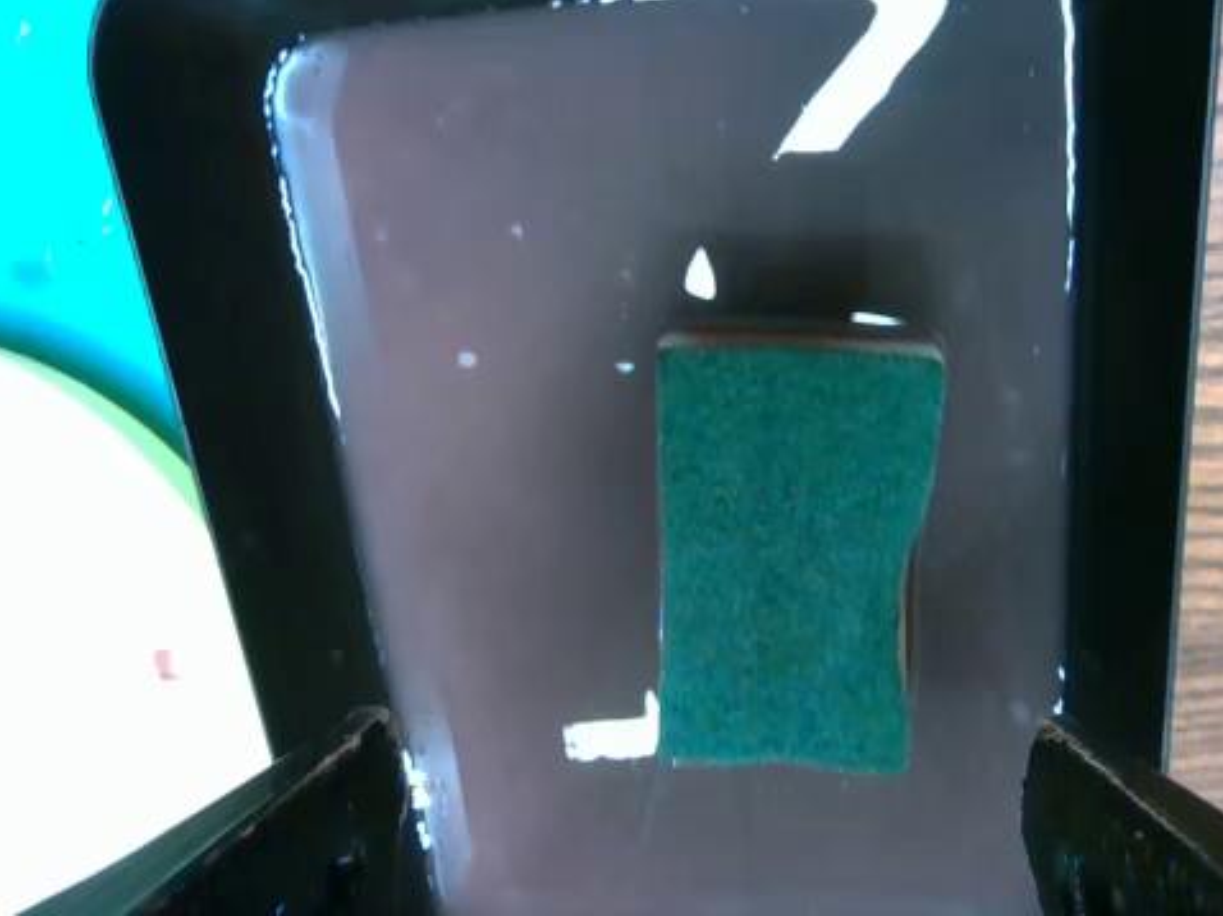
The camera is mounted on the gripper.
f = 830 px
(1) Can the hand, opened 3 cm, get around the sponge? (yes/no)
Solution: No
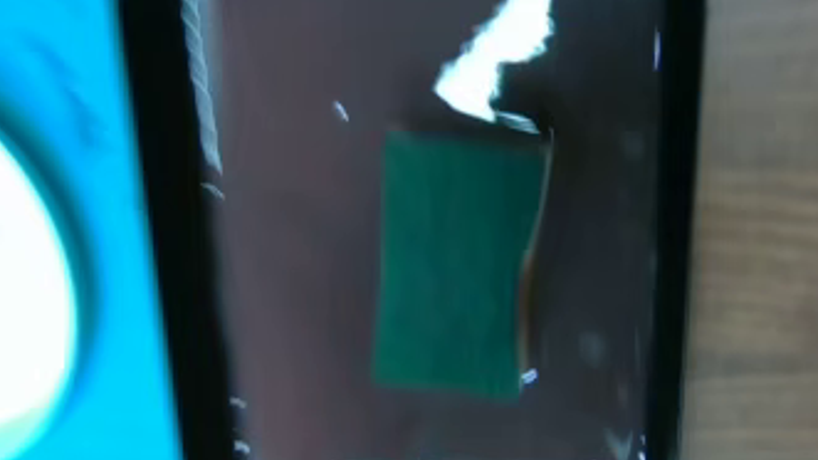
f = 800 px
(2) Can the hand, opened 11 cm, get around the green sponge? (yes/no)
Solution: Yes
